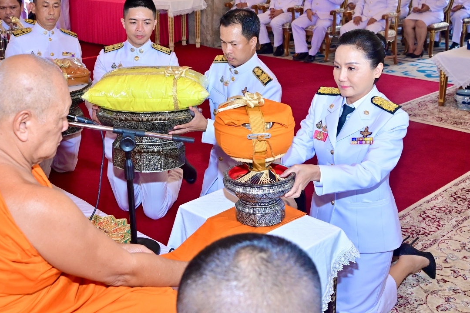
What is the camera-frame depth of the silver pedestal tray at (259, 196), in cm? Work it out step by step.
Edge pixels: (223, 180), (294, 180)
Real size parallel to the image plane: about 28.3 cm
Apparent size = 294 - 223 = 71 px
Focal length: about 510 px
Distance = focal length * real size / apparent size = 510 * 28.3 / 71 = 203.3 cm
